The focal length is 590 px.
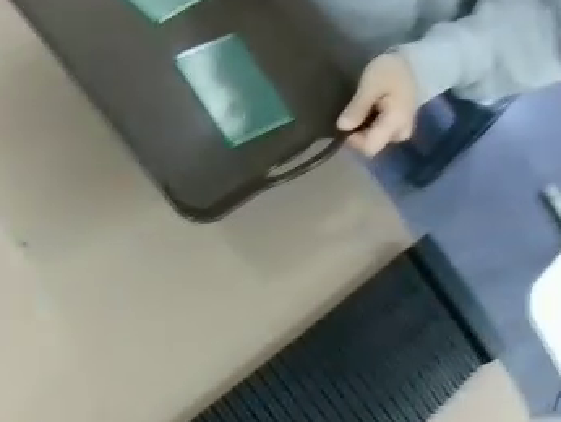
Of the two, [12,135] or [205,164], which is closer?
[205,164]

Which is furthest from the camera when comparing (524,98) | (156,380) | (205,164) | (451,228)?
(524,98)

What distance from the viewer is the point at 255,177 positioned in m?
0.557

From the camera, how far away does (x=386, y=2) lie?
64.9 centimetres

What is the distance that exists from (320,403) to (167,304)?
0.680ft

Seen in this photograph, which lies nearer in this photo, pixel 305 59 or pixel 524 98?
pixel 305 59

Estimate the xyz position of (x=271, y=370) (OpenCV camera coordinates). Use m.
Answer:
(-0.008, 0.176, 0.627)

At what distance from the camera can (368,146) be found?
1.898ft

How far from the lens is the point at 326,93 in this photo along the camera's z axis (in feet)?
2.041

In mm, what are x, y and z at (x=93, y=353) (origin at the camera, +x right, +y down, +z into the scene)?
(-204, 155, 599)

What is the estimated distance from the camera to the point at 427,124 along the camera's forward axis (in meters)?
1.851

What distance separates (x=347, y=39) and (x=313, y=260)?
265 mm

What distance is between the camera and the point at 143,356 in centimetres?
61.3

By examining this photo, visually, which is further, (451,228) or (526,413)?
(451,228)

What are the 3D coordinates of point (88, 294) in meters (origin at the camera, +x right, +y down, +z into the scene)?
(-0.214, 0.092, 0.618)

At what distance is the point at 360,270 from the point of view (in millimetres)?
718

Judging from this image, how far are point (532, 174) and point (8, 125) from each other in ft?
6.164

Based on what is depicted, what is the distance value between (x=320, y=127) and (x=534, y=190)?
5.485 feet

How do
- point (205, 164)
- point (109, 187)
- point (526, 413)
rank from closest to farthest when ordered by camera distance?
point (205, 164)
point (109, 187)
point (526, 413)

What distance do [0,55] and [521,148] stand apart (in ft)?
6.133

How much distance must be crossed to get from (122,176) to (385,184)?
127.7cm

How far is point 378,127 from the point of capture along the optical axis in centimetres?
57.6

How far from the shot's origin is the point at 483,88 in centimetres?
64.5
